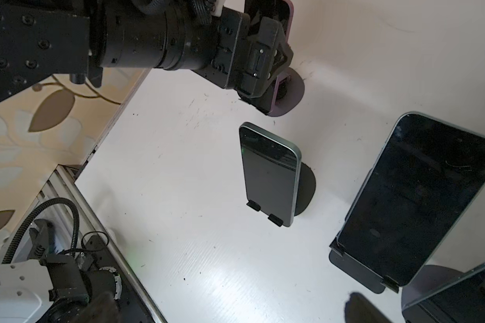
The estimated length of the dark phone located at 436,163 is 0.145 m.
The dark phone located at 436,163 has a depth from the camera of 0.210 m.
